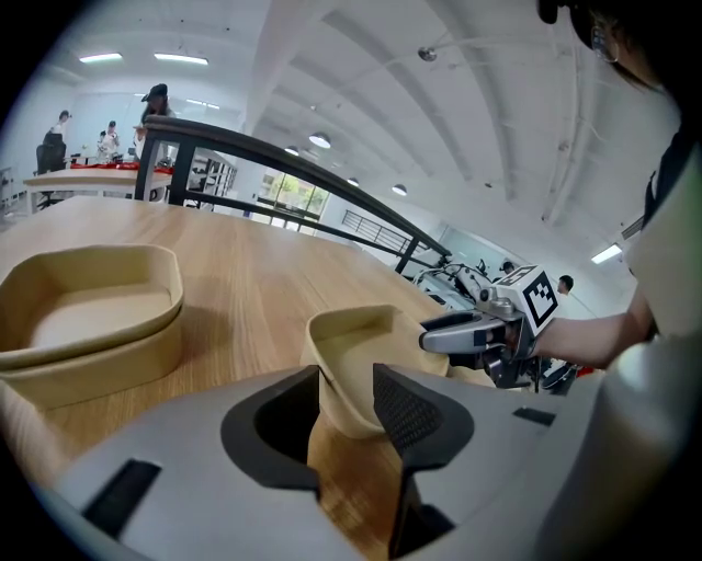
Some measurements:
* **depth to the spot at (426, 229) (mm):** 5635
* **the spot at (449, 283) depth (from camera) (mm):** 1209
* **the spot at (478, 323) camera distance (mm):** 172
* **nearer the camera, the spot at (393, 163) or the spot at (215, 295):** spot at (215, 295)
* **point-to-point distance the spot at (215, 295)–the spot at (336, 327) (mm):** 150
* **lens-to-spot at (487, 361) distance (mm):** 170
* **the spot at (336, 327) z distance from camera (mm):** 158
